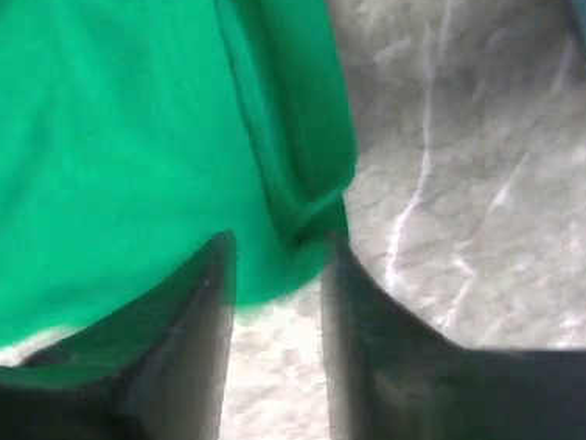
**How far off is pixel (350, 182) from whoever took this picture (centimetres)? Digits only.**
20.9

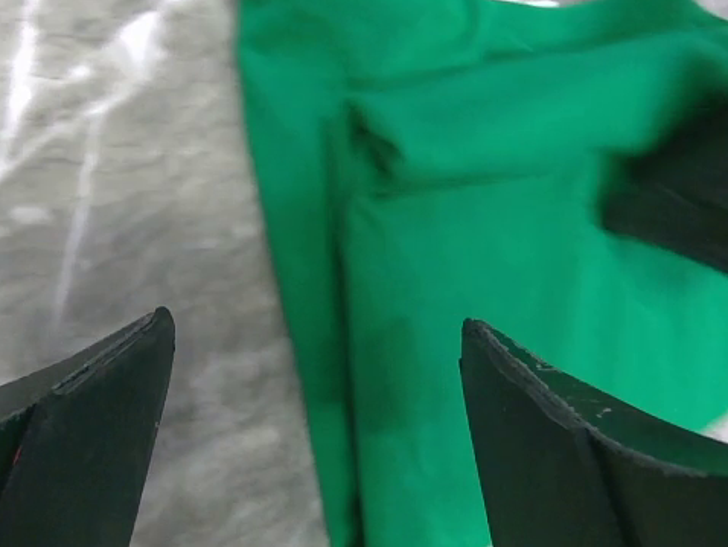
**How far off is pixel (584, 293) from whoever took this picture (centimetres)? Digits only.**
23.1

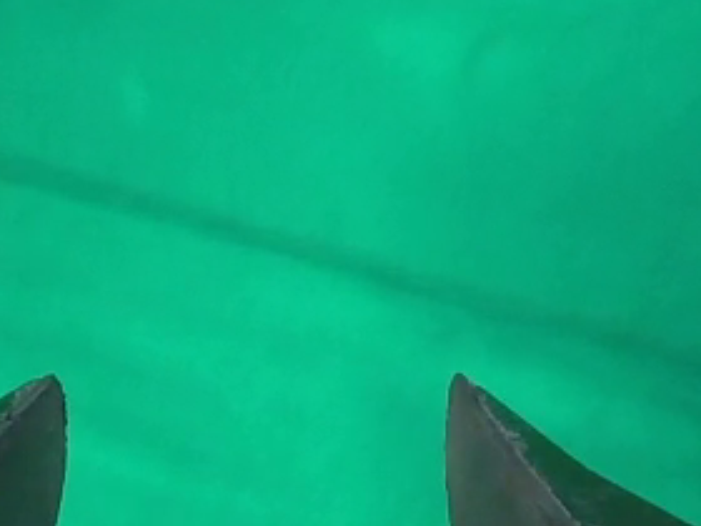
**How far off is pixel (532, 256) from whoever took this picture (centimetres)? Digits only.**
26.9

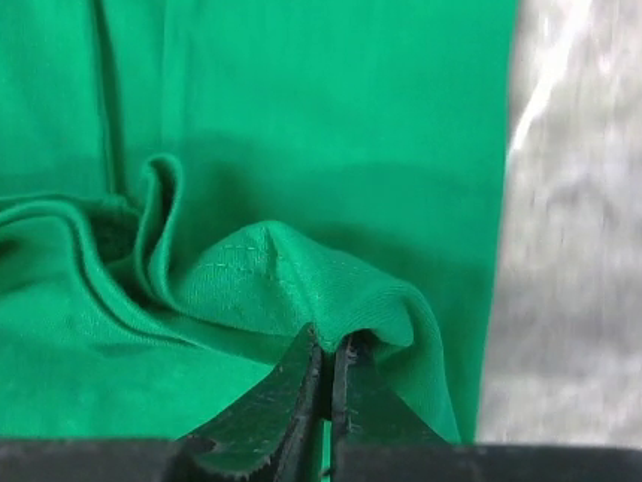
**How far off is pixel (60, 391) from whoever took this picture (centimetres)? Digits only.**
19.1

